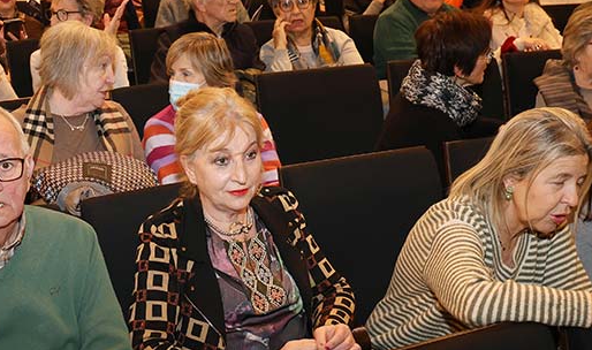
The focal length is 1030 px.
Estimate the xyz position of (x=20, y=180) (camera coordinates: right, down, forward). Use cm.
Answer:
(-56, 1, 205)

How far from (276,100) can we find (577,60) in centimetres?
116

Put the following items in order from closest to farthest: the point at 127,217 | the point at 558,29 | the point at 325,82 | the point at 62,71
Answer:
1. the point at 127,217
2. the point at 62,71
3. the point at 325,82
4. the point at 558,29

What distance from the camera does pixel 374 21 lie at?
5355mm

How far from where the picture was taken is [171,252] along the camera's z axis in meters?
2.25

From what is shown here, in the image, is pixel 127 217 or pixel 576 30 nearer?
pixel 127 217

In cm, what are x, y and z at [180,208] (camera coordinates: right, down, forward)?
(-26, 8, 231)

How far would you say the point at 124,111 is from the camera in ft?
11.1

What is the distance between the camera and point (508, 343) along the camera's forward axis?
6.00 feet

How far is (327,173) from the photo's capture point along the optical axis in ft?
8.96

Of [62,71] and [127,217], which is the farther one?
[62,71]

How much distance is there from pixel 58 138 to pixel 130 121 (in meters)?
0.24

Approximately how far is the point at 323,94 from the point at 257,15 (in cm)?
199

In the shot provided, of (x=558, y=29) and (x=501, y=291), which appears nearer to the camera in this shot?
(x=501, y=291)

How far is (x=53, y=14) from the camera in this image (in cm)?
453

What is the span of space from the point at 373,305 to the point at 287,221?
475mm

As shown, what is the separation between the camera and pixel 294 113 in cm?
383

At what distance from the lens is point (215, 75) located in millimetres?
3353

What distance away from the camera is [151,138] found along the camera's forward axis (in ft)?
10.5

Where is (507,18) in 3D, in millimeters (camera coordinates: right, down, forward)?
(1041, -772, 5194)

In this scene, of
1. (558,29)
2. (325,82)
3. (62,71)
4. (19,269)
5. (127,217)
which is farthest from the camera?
(558,29)

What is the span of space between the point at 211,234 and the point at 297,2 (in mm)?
2410

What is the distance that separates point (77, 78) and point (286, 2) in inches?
65.8
